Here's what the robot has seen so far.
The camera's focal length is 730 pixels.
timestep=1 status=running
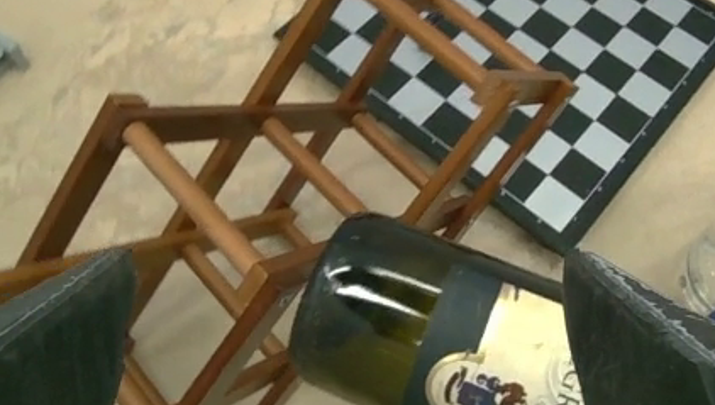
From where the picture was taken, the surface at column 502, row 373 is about 24.6 cm away.
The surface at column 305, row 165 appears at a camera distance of 42.4 cm.
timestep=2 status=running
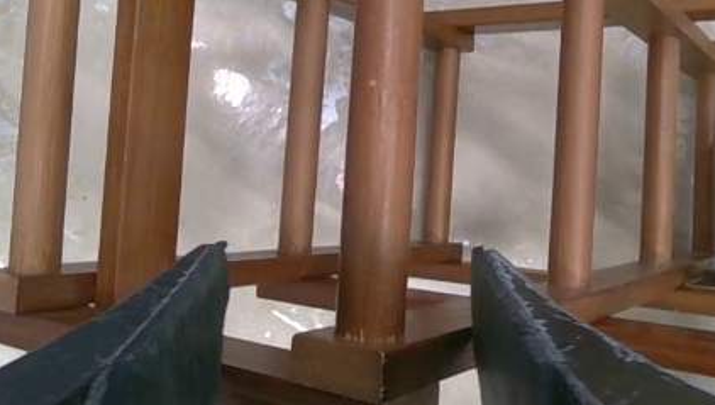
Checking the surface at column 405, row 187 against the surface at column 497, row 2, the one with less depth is the surface at column 405, row 187.
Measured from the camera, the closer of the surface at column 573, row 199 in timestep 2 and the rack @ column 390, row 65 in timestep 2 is the rack @ column 390, row 65 in timestep 2.
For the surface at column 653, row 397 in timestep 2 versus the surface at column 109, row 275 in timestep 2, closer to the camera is the surface at column 653, row 397 in timestep 2.
